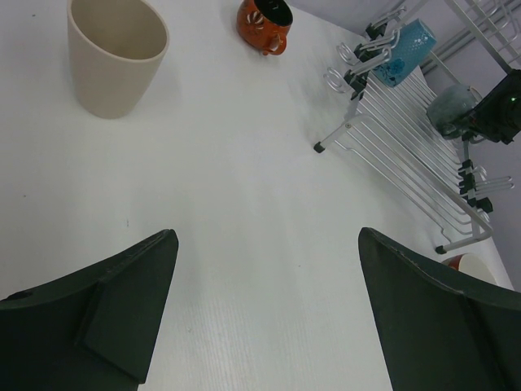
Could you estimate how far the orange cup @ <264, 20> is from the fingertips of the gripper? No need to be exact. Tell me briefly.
Close to 40 cm.
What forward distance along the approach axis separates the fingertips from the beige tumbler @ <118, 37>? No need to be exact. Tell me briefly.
Roughly 23 cm.
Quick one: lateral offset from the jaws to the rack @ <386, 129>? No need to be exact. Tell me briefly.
I'd say 16 cm right.
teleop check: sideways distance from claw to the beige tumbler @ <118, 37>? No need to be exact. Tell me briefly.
That's 15 cm left.
